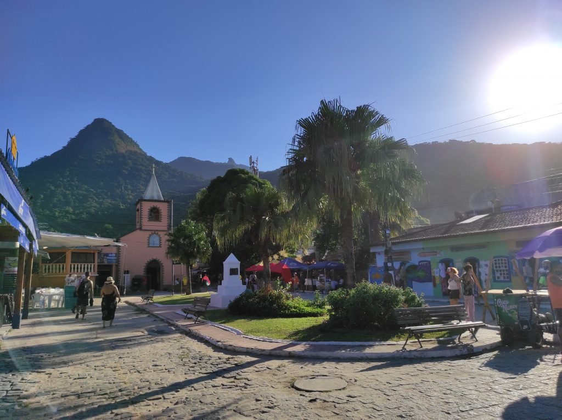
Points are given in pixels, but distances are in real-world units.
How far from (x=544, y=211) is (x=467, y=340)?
15.0m

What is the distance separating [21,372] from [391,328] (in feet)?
26.4

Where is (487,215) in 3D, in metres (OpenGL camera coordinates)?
(13.24, -0.33, -23.91)

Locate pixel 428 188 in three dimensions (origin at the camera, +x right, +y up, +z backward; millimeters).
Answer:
(4819, 691, -12172)

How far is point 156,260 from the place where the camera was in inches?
1732

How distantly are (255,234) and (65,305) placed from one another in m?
11.8

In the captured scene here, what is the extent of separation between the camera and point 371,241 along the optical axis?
30.5 m

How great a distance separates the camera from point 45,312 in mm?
18719

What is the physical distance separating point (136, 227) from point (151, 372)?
4052cm

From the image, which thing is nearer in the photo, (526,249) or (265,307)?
(526,249)

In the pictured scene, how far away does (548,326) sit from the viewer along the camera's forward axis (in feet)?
25.5

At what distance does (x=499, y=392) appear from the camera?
16.0 feet

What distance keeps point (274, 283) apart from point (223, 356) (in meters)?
11.0

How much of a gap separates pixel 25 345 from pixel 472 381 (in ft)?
33.2

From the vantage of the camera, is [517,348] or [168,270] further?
[168,270]

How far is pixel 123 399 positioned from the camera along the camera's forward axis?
16.7 ft

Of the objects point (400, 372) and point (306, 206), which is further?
point (306, 206)

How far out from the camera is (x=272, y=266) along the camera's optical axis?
107 feet

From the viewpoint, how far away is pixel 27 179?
72000 millimetres

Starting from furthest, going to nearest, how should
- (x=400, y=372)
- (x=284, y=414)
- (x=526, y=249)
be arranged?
(x=526, y=249), (x=400, y=372), (x=284, y=414)

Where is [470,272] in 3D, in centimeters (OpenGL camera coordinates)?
(517, -172, -1017)

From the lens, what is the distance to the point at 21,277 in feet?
41.2

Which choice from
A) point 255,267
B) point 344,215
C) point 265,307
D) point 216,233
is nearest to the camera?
point 344,215
